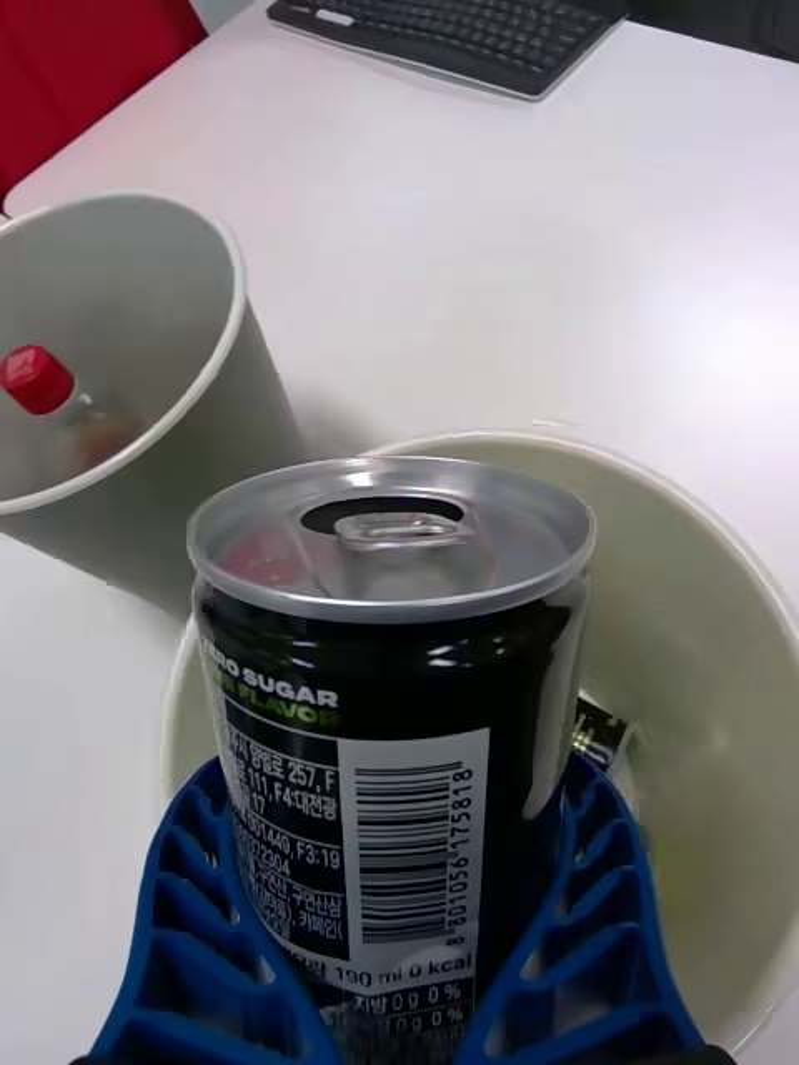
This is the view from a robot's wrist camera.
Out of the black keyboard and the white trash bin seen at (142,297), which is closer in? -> white trash bin
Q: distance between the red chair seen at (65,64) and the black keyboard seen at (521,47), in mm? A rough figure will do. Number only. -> 570
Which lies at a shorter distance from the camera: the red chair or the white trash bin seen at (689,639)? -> white trash bin
